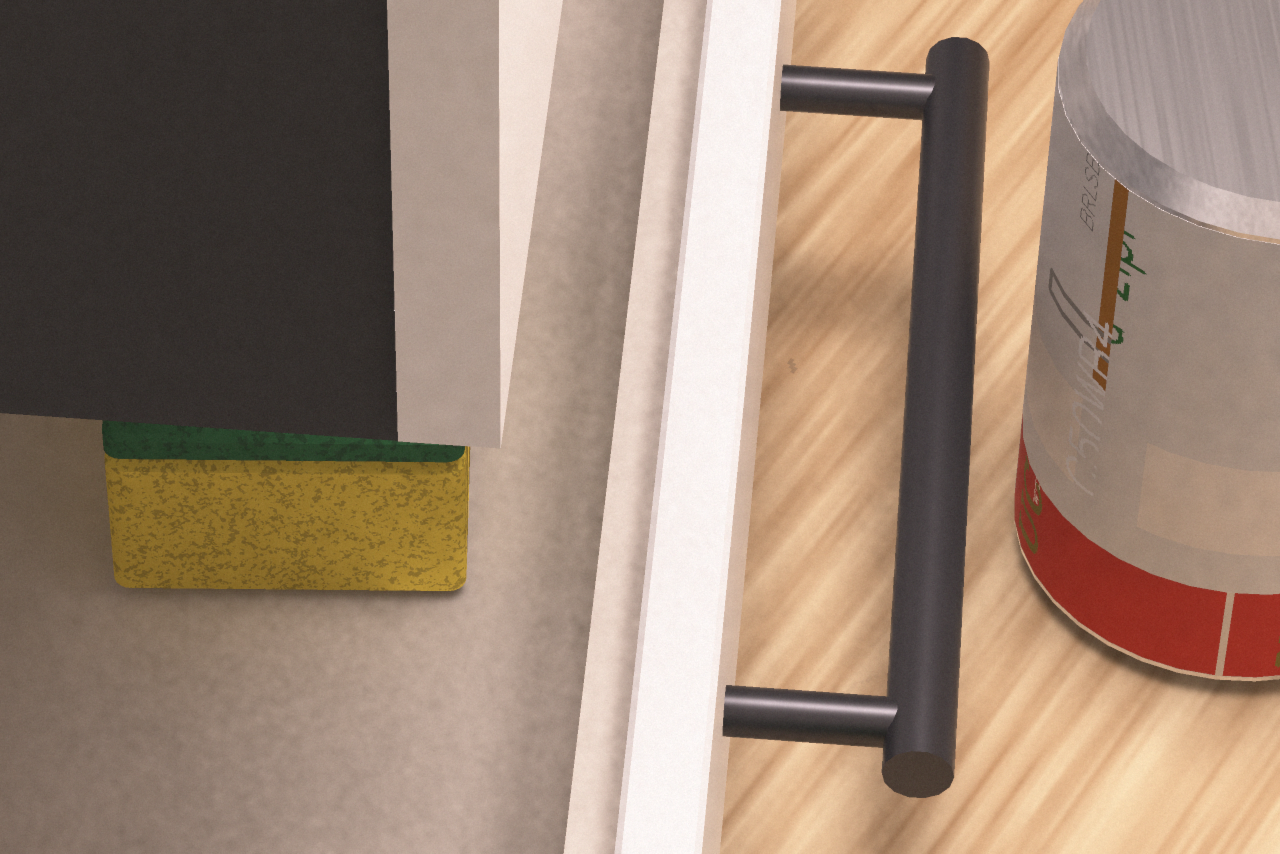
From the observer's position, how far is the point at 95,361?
592 millimetres

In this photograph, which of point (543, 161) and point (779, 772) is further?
point (543, 161)

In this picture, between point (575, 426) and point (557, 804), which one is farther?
point (575, 426)

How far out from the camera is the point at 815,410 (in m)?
0.904

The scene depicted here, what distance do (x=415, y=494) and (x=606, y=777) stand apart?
0.362 ft

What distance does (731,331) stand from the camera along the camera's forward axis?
0.776m

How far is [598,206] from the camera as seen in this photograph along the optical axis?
918mm

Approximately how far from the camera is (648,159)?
82.6 centimetres

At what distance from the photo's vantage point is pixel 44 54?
0.558 m

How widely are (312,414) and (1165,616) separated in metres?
0.285

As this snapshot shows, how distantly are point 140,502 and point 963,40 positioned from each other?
6.49 inches

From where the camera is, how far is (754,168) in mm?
801

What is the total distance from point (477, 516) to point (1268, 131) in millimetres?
156

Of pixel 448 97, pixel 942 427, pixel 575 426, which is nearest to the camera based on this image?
pixel 448 97

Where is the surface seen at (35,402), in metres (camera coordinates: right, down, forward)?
(-0.071, -0.003, 0.597)

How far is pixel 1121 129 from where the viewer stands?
0.794 metres

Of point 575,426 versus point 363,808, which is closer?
point 363,808

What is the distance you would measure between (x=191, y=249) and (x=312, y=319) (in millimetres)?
17

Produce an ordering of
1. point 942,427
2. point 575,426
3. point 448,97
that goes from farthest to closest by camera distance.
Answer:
point 575,426 → point 942,427 → point 448,97

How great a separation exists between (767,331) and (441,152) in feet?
1.182

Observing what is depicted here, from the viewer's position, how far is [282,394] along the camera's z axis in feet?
1.946

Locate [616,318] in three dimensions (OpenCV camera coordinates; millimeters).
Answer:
(-4, -19, 898)

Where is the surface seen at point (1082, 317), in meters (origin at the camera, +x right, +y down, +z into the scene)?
(0.071, -0.018, 0.820)
